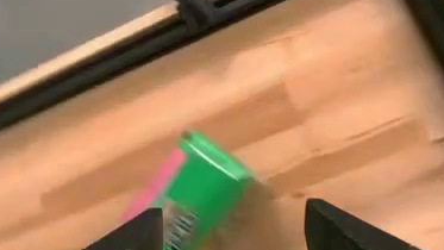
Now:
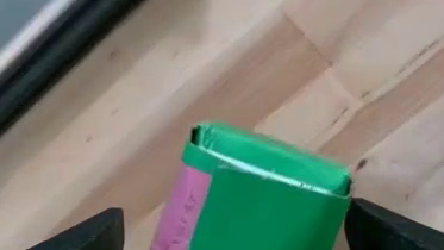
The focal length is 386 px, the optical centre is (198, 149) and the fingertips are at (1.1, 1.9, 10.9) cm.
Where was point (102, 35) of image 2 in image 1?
[157, 56]
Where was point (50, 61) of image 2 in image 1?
[110, 66]
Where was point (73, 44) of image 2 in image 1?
[130, 59]
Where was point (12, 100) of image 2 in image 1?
[79, 82]
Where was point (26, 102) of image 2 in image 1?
[86, 87]
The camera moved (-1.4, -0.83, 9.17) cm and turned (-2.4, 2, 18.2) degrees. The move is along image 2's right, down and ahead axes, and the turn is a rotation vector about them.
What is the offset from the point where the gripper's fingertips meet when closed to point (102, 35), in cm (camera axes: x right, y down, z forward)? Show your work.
Match in image 1: (157, 56)
Lens distortion: small
With the camera's turn undone = (157, 56) rotated by (2.4, -2, -18.2) degrees = (113, 58)
Parallax in y = 58 − 35 = 23 px
Pixels from centre = 58 − 149 = -91 px
Depth = (focal length × move down − pixels from centre × move ahead) ÷ parallax = (386 × (-0.83) − (-91) × 9.17) ÷ 23 = (-320.38 − (-834.47)) ÷ 23 = 514.09 ÷ 23 = 22.4 cm
Right of the camera = (x − centre x) × depth ÷ focal length = (102 − 198) × 22.4 ÷ 386 = -5.6 cm
Down from the camera = (y − centre y) × depth ÷ focal length = (35 − 149) × 22.4 ÷ 386 = -6.6 cm
Offset = (right, down, depth) − fingertips = (-5.6, -6.6, 22.4) − (1.1, 1.9, 10.9) = (-6.7, -8.5, 11.5) cm
Would the fingertips close on that exact spot? no
